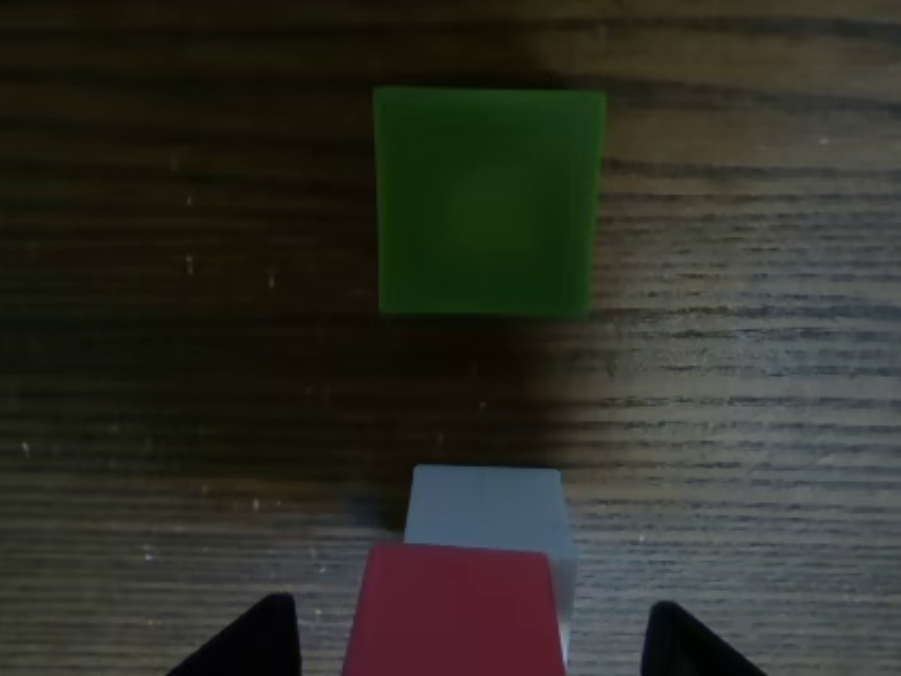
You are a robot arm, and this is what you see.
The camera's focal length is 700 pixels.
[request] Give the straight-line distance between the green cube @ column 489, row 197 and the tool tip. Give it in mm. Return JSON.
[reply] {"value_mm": 60}
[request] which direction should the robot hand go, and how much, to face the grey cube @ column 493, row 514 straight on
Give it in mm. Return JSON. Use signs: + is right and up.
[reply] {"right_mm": 4, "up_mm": 8}
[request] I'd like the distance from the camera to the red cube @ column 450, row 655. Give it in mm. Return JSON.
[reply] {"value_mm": 79}
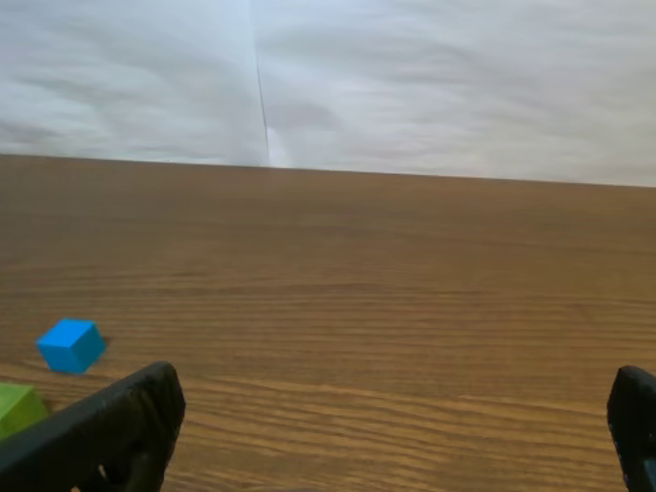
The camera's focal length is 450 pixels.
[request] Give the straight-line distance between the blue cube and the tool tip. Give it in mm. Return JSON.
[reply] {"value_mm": 308}
